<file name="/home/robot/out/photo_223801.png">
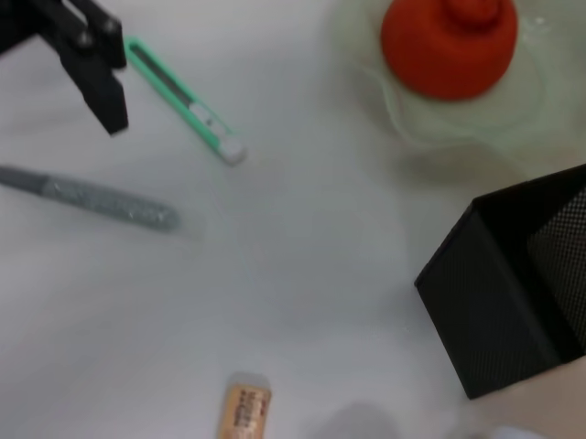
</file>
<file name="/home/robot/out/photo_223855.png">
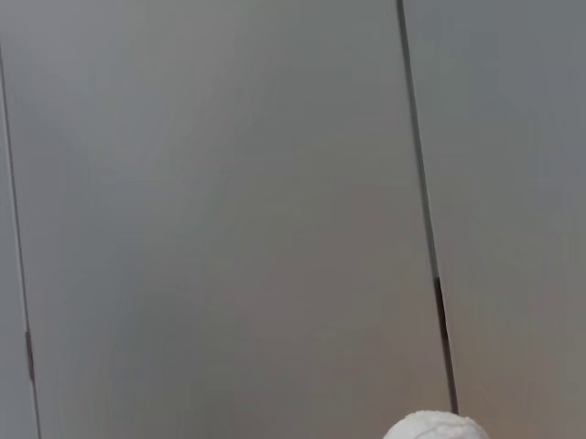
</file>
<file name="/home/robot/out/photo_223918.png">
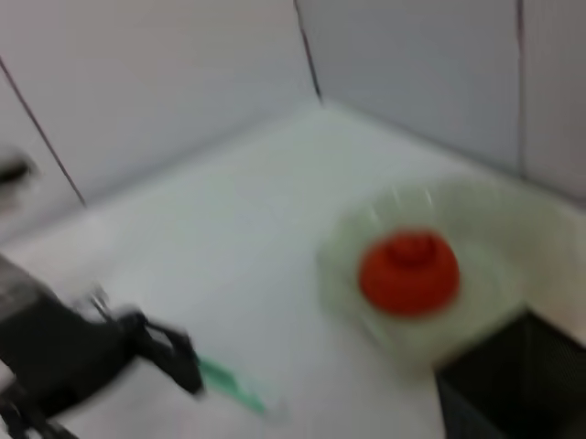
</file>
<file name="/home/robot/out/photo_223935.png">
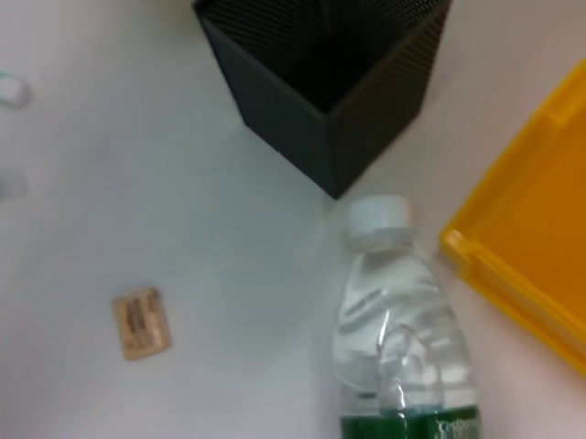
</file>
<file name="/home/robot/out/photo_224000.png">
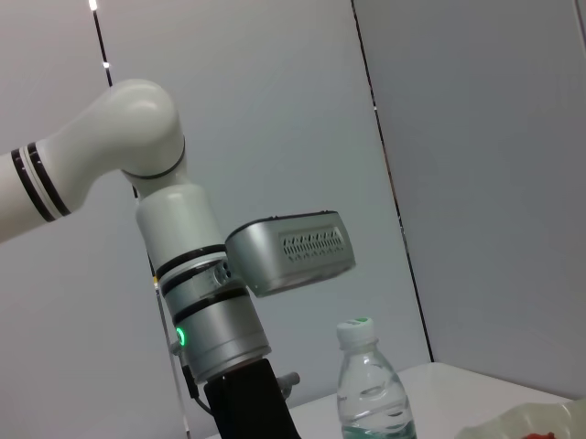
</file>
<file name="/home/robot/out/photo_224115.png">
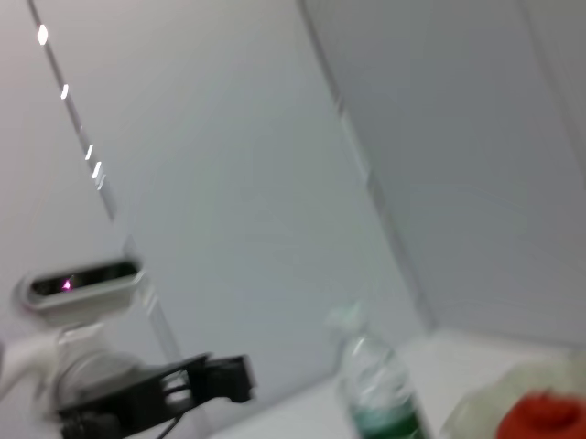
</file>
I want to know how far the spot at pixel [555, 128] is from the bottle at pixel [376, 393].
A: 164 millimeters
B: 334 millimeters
B: 334 millimeters
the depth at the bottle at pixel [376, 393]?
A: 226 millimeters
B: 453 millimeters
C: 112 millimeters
B: 453 millimeters
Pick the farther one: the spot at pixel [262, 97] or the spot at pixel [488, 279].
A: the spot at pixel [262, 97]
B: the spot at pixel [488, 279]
A: the spot at pixel [262, 97]
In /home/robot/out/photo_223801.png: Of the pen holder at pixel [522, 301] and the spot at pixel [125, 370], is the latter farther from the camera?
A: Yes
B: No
A: Yes
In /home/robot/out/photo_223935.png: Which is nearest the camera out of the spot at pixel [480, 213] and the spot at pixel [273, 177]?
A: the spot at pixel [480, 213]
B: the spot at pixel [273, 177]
A: the spot at pixel [480, 213]
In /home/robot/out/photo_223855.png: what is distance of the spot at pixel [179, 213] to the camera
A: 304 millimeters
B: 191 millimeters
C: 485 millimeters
C: 485 millimeters
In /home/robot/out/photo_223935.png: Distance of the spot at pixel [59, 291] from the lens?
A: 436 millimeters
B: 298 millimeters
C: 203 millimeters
B: 298 millimeters
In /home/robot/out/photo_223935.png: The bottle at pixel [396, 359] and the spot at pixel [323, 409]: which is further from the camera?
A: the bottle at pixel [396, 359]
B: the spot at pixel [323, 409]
B: the spot at pixel [323, 409]
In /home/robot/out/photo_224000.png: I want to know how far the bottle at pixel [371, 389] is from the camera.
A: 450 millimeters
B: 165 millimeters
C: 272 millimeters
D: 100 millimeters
A: 450 millimeters
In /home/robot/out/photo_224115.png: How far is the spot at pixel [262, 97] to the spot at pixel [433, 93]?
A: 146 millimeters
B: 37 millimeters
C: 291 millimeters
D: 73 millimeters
C: 291 millimeters
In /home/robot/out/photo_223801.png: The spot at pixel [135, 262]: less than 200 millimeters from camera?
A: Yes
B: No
B: No
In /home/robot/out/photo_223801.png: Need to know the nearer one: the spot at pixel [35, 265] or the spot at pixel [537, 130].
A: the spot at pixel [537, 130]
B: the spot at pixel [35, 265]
B: the spot at pixel [35, 265]
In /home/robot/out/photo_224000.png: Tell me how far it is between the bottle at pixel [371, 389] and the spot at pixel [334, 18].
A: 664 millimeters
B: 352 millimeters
A: 664 millimeters
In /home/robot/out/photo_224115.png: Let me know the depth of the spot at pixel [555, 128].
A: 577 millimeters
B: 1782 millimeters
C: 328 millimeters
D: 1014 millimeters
A: 577 millimeters
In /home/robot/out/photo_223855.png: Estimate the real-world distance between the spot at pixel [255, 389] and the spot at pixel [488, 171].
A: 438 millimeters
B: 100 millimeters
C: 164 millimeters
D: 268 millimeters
D: 268 millimeters
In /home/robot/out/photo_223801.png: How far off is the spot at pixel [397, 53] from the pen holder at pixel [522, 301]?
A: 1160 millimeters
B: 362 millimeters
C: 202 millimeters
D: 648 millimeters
C: 202 millimeters
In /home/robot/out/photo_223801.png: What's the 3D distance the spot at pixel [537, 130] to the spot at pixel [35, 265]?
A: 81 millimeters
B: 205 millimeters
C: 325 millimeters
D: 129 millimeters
C: 325 millimeters
